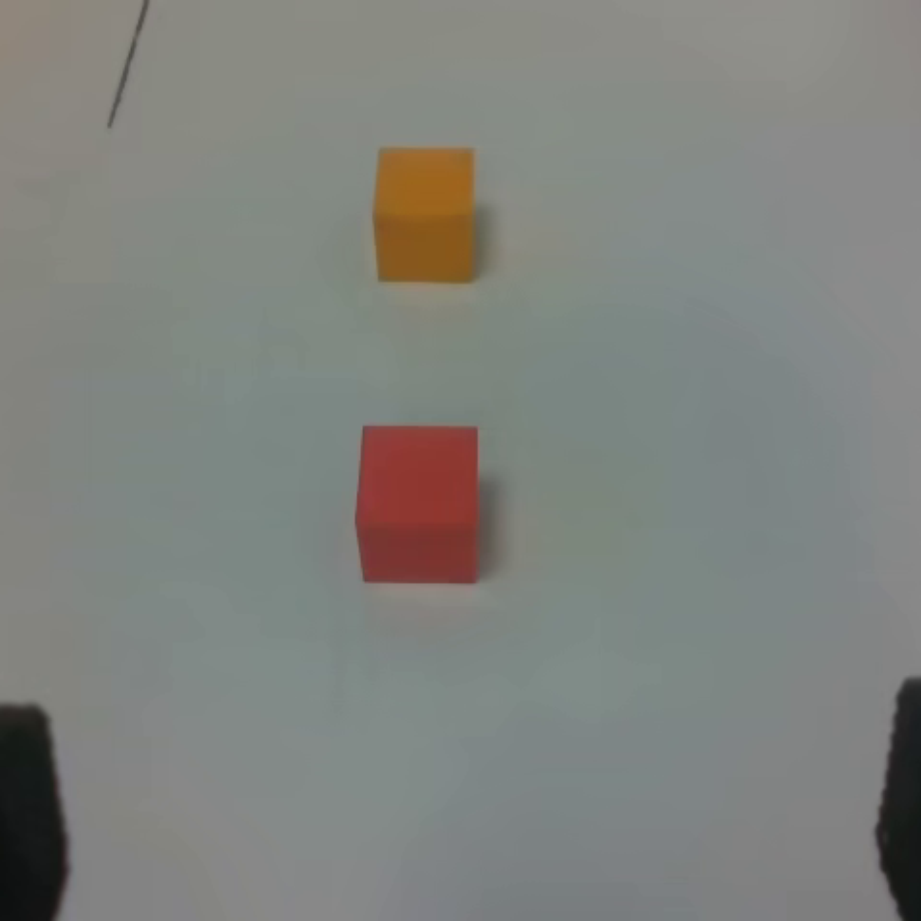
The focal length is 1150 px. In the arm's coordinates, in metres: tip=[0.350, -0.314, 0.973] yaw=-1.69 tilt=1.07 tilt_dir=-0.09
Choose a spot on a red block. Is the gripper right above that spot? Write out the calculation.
Red block: at (415, 517)
Going straight down, the gripper lands: below the image
Gap right in the image ≈ -0.013 m
Gap up in the image ≈ 0.177 m
Image right, in the arm's axes = (cos(yaw), sin(yaw)) = (cos(-1.69), sin(-1.69)) = (-0.119, -0.993)
Image up, in the arm's axes = (-sin(yaw), cos(yaw)) = (0.993, -0.119)
Move = gap right × image right + gap up × image up = -0.013 × (-0.119, -0.993) + 0.177 × (0.993, -0.119) = (0.177, -0.008) m
Target = tip + move = (0.350, -0.314) + (0.177, -0.008) = (0.527, -0.322) m
Distance to move = √(0.177² + (-0.008)²) = 0.177 m
Lined up (within 0.02 m)? 0.177 ≥ 0.02, so no
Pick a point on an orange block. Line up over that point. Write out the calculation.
Orange block: at (425, 183)
Going straight down, the gripper lands: below the image
Gap right in the image ≈ -0.008 m
Gap up in the image ≈ 0.344 m
Image right, in the arm's axes = (cos(yaw), sin(yaw)) = (cos(-1.69), sin(-1.69)) = (-0.119, -0.993)
Image up, in the arm's axes = (-sin(yaw), cos(yaw)) = (0.993, -0.119)
Move = gap right × image right + gap up × image up = -0.008 × (-0.119, -0.993) + 0.344 × (0.993, -0.119) = (0.343, -0.033) m
Target = tip + move = (0.350, -0.314) + (0.343, -0.033) = (0.693, -0.347) m
Distance to move = √(0.343² + (-0.033)²) = 0.345 m
Lined up to begin with (within 0.02 m)? 0.345 ≥ 0.02, so no
